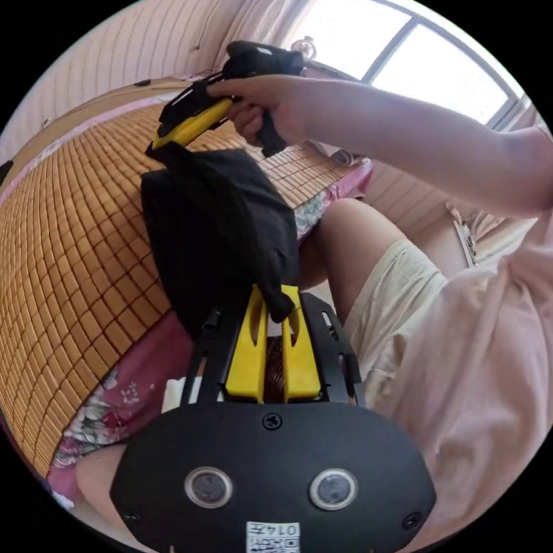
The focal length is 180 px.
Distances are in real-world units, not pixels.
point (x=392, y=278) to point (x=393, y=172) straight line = 189 cm
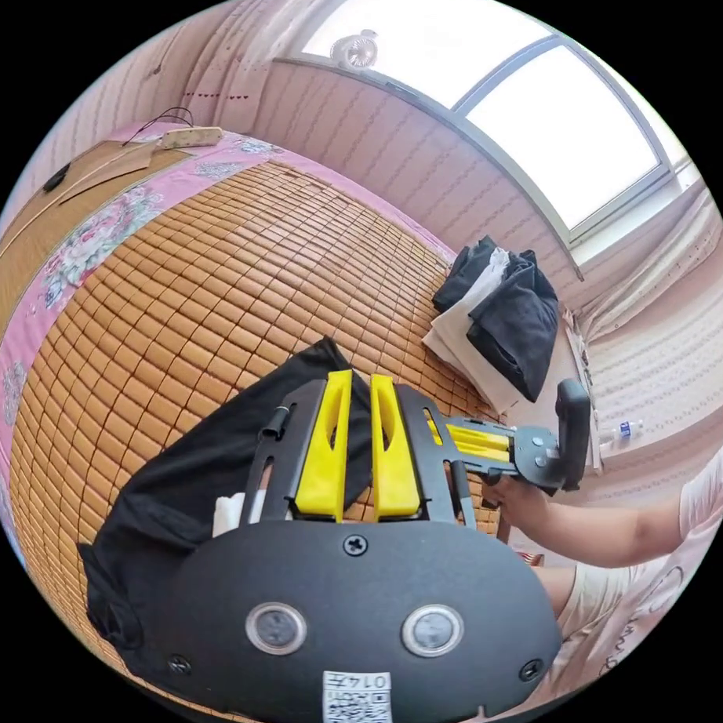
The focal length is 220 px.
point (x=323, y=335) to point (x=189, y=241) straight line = 28 cm
